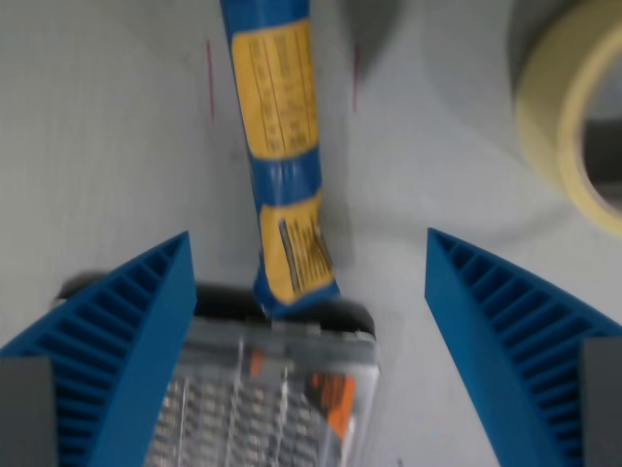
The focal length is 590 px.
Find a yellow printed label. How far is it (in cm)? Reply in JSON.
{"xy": [273, 65], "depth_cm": 22.7}
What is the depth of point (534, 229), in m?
0.296
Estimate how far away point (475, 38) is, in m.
0.259
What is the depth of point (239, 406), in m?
0.311
